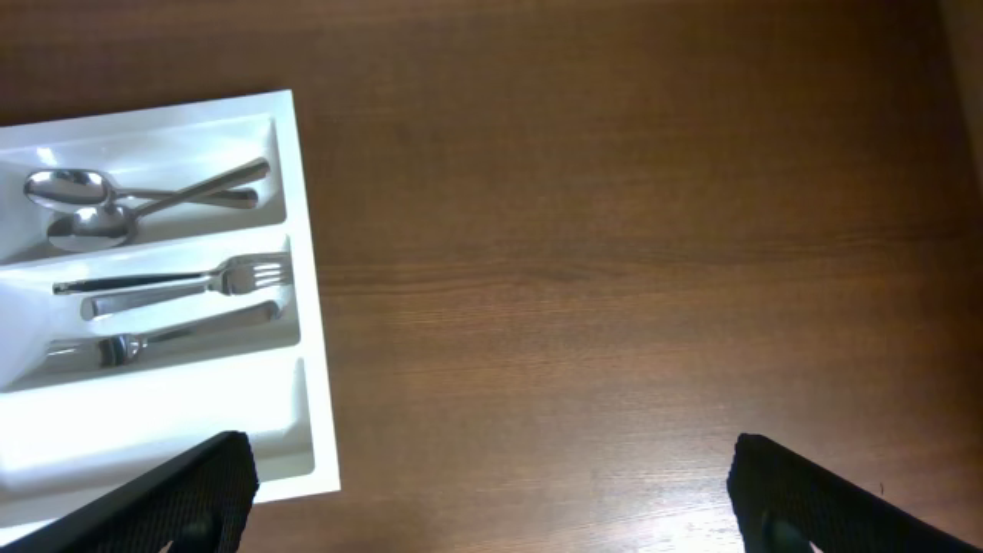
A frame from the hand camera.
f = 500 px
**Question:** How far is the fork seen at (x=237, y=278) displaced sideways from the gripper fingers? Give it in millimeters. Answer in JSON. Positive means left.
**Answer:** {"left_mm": 226}

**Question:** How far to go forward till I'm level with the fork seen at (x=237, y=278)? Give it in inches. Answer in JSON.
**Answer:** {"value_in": 13.0}

